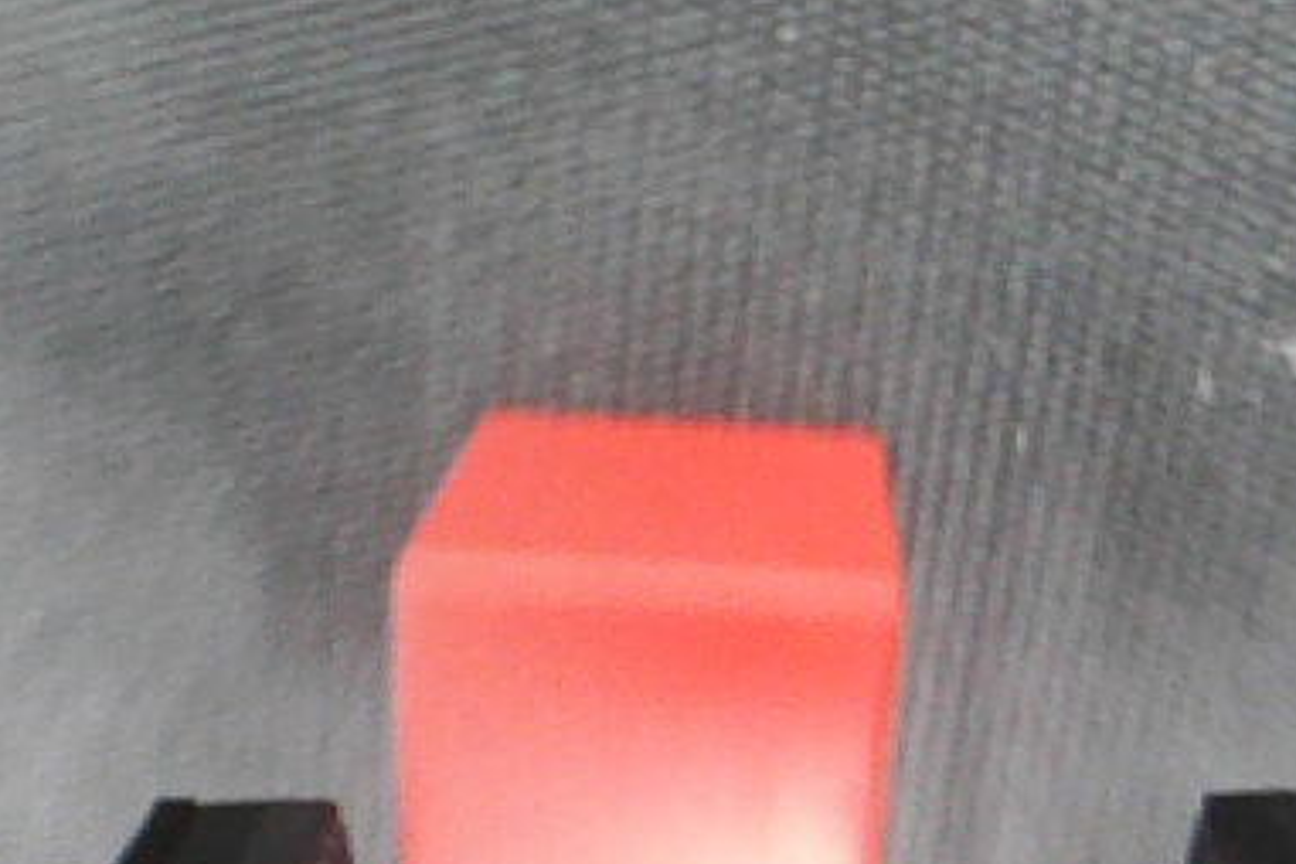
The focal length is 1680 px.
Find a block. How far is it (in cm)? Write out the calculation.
Pixel: (644, 729)
Edge pixels: (392, 707), (888, 736)
Size in the image = sqrt((888 - 392)^2 + (736 - 707)^2) = 497 px
Physical size ≈ 3.1 cm
Depth = focal length * physical size / size in the image = 1680 * 3.1 / 497 = 10.5 cm
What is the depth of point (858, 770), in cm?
10.6
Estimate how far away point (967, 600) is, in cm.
13.7
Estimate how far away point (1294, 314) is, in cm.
12.9
